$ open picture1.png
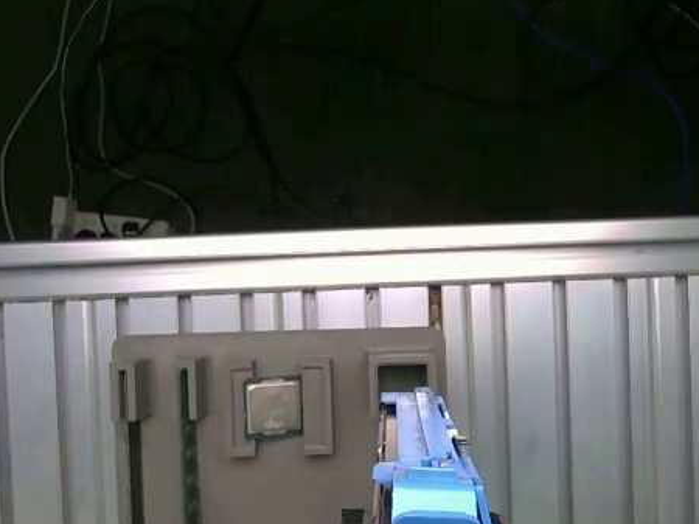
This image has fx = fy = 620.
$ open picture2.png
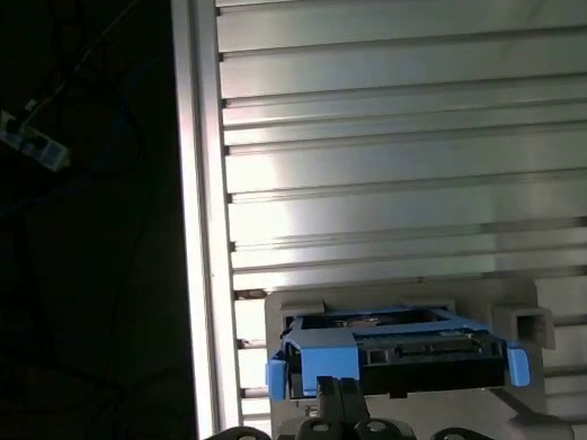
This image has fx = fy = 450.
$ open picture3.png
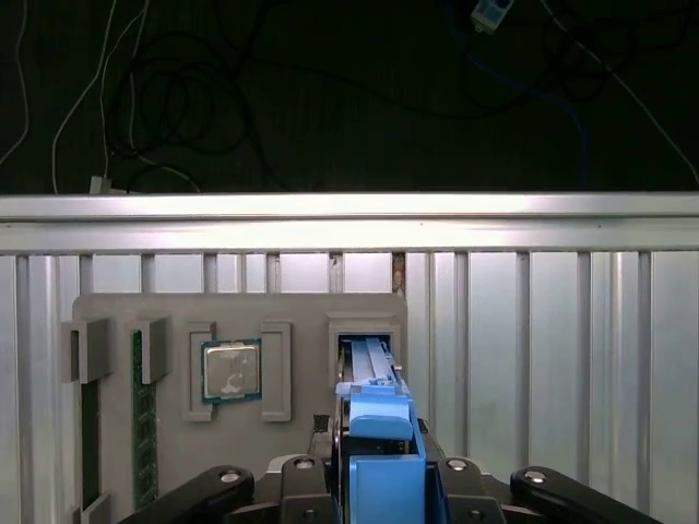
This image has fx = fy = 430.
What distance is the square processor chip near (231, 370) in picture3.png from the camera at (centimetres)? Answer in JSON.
{"estimate_cm": 25.5}
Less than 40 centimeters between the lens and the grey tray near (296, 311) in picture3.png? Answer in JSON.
{"estimate": true}
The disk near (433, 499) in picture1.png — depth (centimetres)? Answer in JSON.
{"estimate_cm": 12.2}
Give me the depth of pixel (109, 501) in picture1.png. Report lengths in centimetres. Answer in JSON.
{"estimate_cm": 39.4}
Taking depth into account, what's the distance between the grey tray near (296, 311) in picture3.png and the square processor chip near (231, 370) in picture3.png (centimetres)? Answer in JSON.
{"estimate_cm": 5.2}
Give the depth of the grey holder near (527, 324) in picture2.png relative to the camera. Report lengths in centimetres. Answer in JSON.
{"estimate_cm": 32.1}
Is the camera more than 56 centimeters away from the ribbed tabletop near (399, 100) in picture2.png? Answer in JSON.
{"estimate": false}
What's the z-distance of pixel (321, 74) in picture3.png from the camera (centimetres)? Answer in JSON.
{"estimate_cm": 109.3}
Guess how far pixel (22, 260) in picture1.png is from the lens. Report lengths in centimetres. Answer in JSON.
{"estimate_cm": 40.4}
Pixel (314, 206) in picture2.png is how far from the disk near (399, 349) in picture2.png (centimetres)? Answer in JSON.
{"estimate_cm": 17.9}
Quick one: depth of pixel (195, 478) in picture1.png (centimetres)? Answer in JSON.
{"estimate_cm": 37.8}
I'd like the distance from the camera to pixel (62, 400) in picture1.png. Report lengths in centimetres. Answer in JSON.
{"estimate_cm": 39.9}
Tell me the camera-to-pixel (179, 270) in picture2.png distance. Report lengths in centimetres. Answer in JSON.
{"estimate_cm": 119.9}
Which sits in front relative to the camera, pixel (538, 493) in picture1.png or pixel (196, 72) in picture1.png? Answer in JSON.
{"estimate": "pixel (538, 493) in picture1.png"}
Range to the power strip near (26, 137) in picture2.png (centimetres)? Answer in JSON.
{"estimate_cm": 122.0}
